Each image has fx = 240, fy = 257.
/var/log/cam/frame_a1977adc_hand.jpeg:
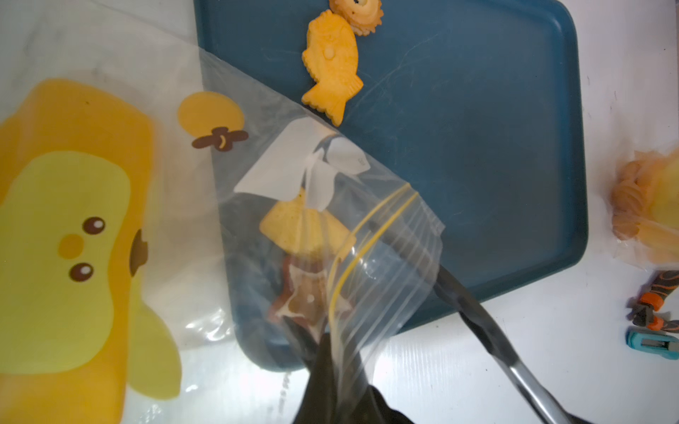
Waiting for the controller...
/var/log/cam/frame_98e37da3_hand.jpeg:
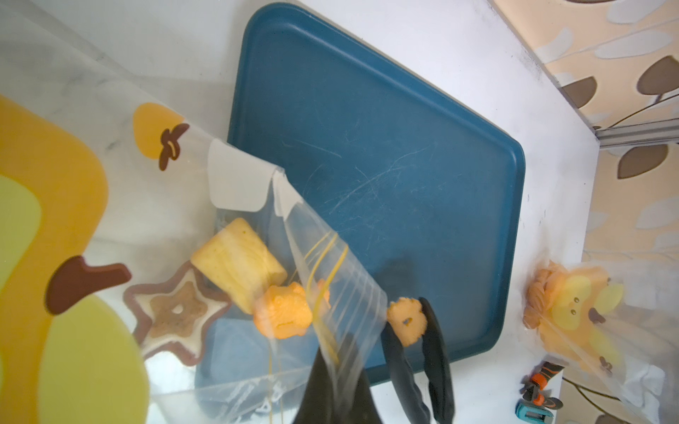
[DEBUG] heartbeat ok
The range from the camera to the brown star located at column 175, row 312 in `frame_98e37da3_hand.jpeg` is 14.2 cm.
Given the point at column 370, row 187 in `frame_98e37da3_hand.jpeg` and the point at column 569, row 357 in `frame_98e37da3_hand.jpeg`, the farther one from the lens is the point at column 569, row 357 in `frame_98e37da3_hand.jpeg`.
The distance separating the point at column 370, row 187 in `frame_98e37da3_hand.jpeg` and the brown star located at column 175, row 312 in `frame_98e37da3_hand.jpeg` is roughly 16.1 cm.
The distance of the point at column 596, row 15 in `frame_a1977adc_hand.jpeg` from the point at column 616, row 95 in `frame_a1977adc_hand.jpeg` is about 10.2 cm.
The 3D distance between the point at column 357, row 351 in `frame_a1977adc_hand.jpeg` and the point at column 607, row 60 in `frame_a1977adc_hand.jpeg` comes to 48.1 cm.
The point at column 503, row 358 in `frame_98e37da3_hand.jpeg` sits 37.0 cm from the camera.
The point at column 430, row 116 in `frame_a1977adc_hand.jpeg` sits 19.3 cm from the camera.
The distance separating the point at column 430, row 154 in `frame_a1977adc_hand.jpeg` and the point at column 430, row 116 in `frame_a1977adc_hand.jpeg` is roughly 2.9 cm.
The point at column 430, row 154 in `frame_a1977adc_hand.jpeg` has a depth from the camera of 19.3 cm.
